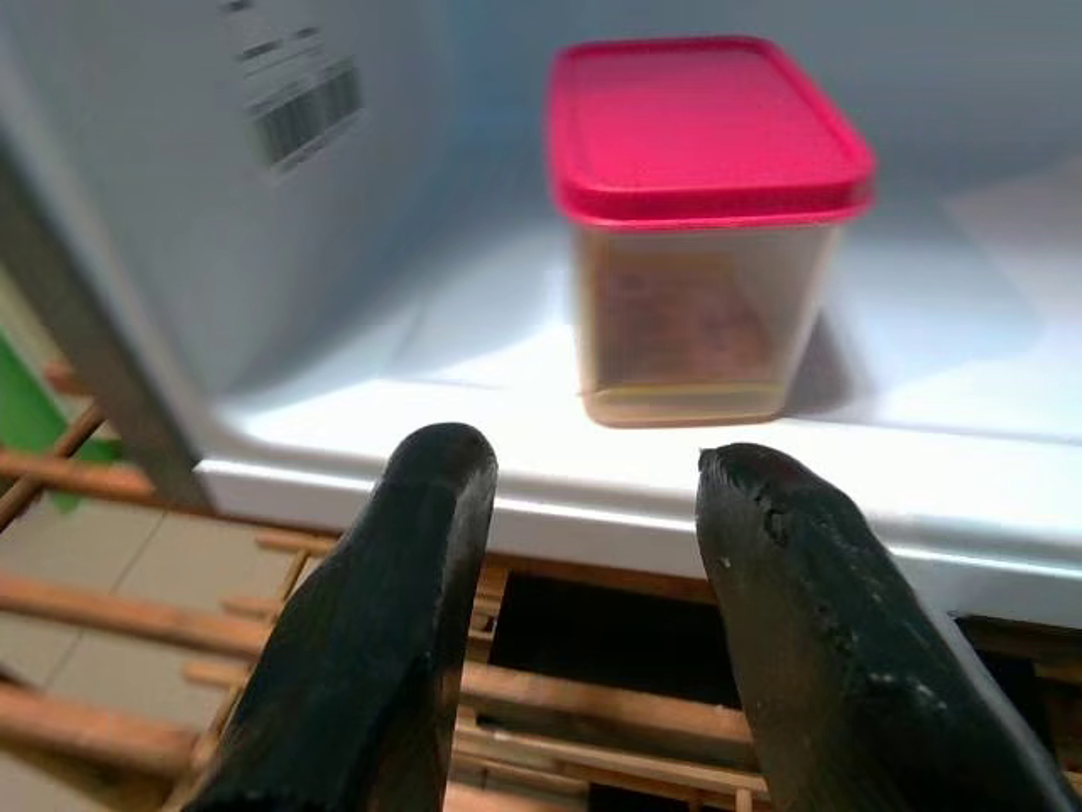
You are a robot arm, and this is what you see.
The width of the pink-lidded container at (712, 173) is 4.8cm.
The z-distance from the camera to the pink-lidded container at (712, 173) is 12.5cm.
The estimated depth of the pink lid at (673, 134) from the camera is 13.8cm.
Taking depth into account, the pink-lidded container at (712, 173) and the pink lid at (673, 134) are 1.8cm apart.
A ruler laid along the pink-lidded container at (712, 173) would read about 9.9cm.
